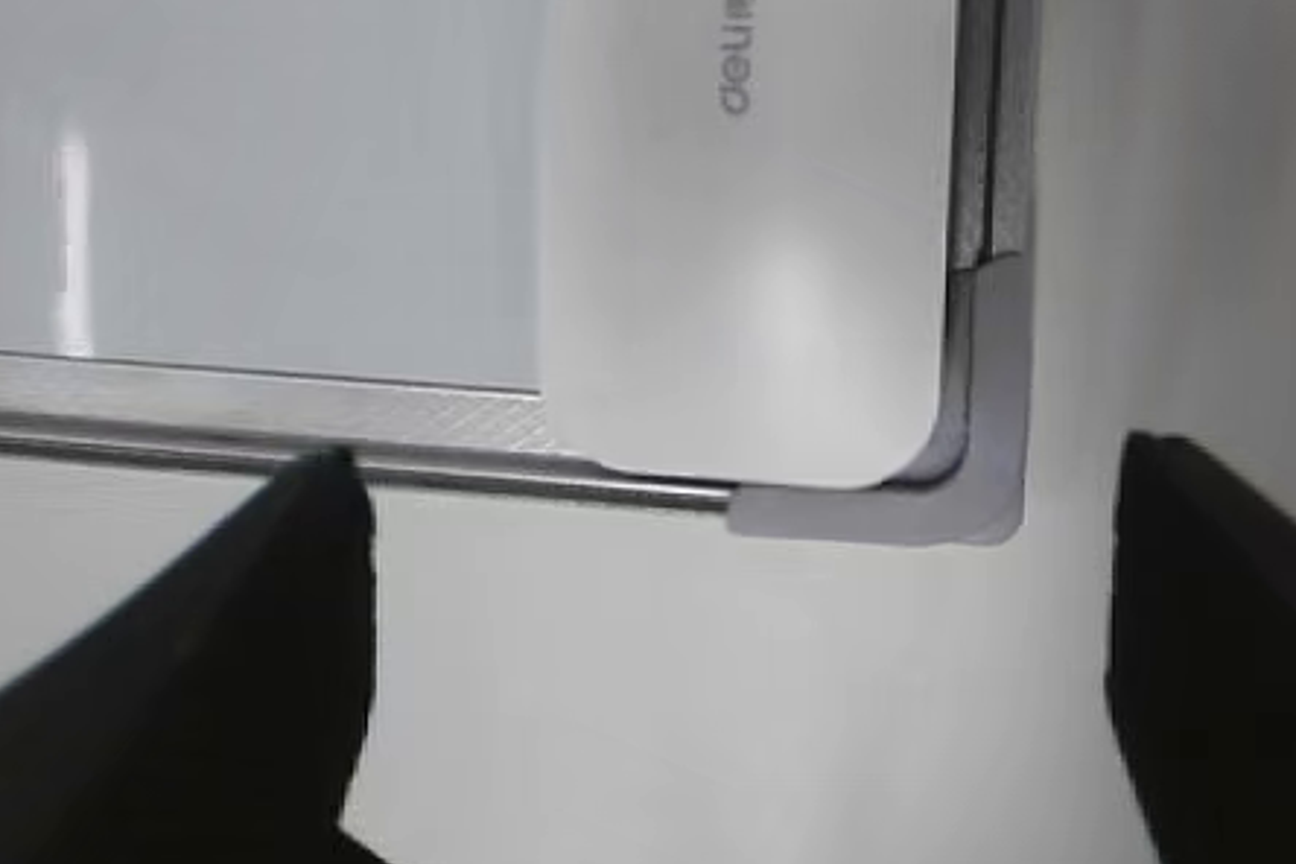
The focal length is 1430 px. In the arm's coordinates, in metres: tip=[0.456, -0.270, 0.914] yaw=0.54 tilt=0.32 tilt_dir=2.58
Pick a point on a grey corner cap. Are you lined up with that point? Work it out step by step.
Grey corner cap: at (976, 439)
Spot straight below the gripper: (815, 326)
Error right in the image ≈ 0.024 m
Error up in the image ≈ -0.021 m
Image right, in the arm's axes = (cos(yaw), sin(yaw)) = (cos(0.54), sin(0.54)) = (0.858, 0.514)
Image up, in the arm's axes = (-sin(yaw), cos(yaw)) = (-0.514, 0.858)
Move = error right × image right + error up × image up = 0.024 × (0.858, 0.514) + (-0.021) × (-0.514, 0.858) = (0.031, -0.006) m
Target = tip + move = (0.456, -0.270) + (0.031, -0.006) = (0.487, -0.276) m
Distance to move = √(0.031² + (-0.006)²) = 0.032 m
Lined up (within 0.02 m)? 0.032 ≥ 0.02, so no
